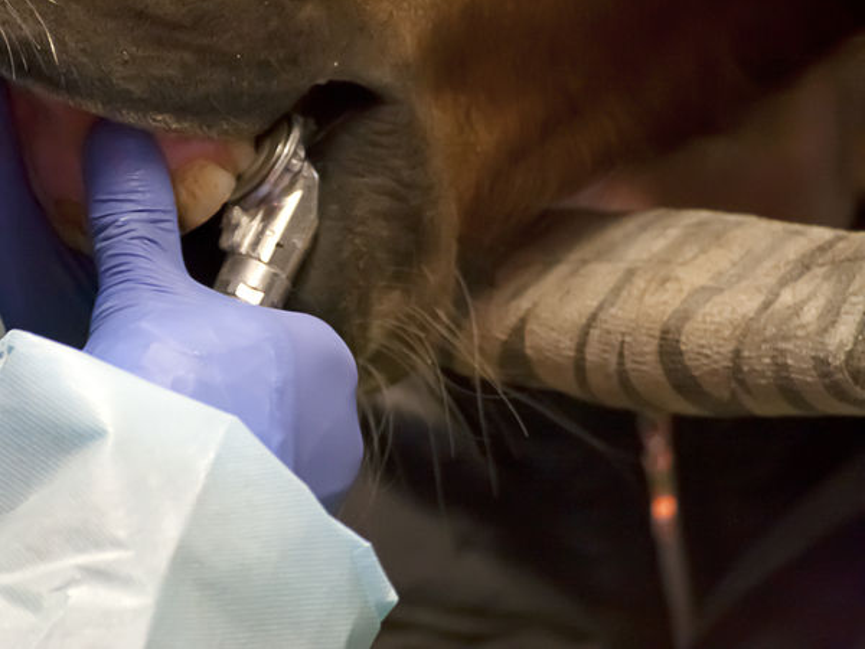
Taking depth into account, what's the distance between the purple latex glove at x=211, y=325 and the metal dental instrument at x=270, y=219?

Approx. 3.2 inches.

